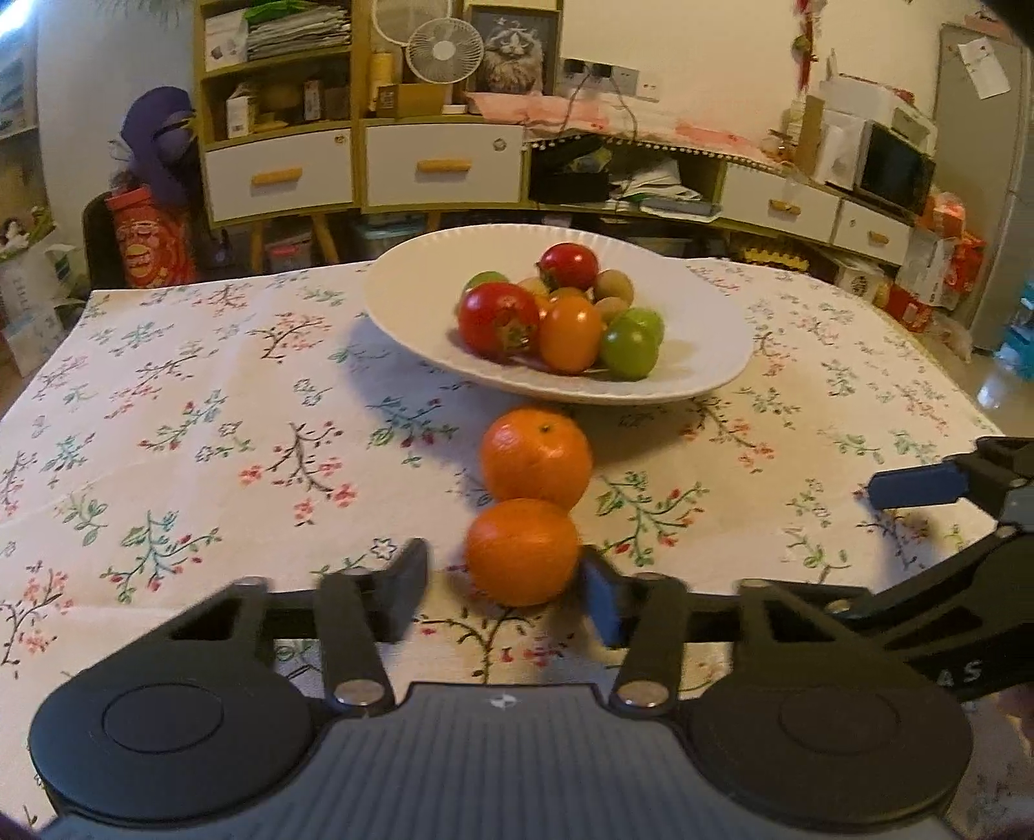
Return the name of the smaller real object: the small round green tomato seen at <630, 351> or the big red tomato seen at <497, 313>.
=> small round green tomato
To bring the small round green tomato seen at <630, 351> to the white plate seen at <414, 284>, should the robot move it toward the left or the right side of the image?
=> left
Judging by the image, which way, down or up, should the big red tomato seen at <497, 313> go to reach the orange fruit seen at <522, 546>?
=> down
